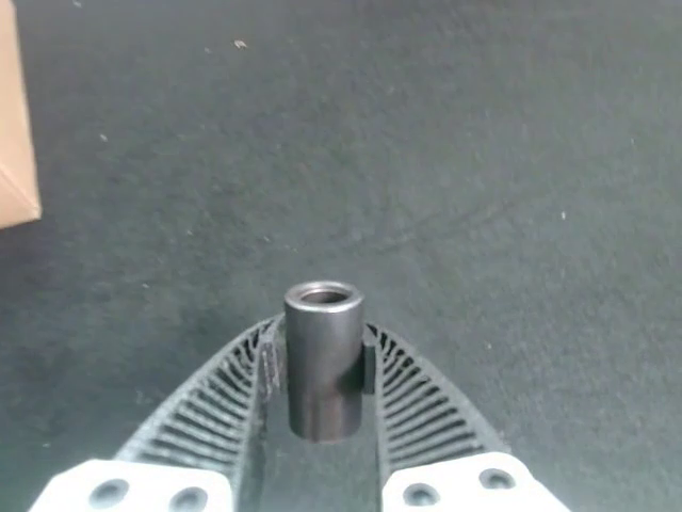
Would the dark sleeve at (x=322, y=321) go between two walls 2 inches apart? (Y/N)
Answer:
Y.
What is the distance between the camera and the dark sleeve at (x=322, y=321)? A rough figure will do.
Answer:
4 inches.
